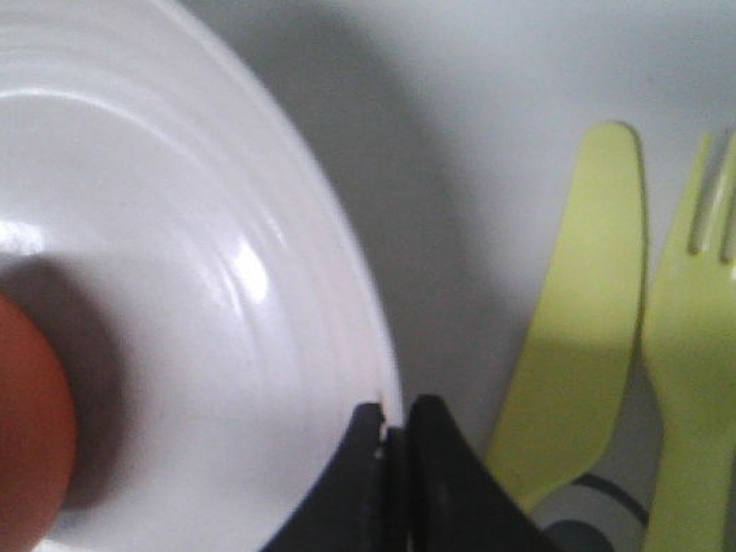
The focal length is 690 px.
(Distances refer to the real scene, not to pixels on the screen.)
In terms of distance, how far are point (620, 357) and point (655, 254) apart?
2.2 cm

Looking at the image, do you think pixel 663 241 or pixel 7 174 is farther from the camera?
pixel 7 174

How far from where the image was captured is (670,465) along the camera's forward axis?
0.129 m

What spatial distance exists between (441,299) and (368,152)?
4.1 cm

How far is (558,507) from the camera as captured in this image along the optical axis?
14.0 centimetres

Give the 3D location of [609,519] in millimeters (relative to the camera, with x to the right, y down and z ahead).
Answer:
(48, 48, 136)

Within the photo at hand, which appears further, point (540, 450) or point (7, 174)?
point (7, 174)

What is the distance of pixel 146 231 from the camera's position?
16.1 centimetres

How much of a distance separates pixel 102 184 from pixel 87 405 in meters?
0.054

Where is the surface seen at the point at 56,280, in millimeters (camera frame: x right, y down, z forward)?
(-75, 1, 170)

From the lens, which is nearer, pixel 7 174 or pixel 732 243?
pixel 732 243

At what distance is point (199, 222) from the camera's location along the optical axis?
155 millimetres

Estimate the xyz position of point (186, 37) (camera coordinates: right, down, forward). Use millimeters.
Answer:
(-36, -47, 137)

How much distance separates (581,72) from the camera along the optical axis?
0.495 feet

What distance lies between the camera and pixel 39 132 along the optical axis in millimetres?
165

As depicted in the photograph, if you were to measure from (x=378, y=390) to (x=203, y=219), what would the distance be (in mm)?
56

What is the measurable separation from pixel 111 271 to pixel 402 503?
3.78 inches

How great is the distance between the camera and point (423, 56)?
165 millimetres

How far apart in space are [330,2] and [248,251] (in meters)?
0.071

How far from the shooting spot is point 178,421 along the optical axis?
0.540 ft

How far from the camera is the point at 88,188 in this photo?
0.538ft
